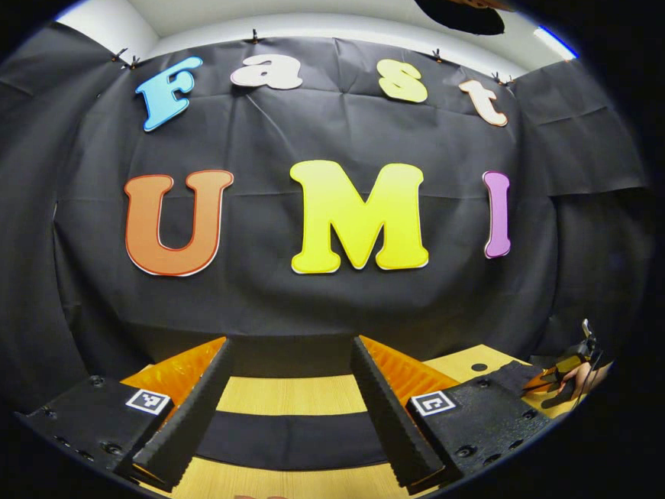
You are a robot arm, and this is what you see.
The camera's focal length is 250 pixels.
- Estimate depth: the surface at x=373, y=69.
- Depth: 23 inches.
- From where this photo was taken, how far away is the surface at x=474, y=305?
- Roughly 27 inches from the viewpoint.
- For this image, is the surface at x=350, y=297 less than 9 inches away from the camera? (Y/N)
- N
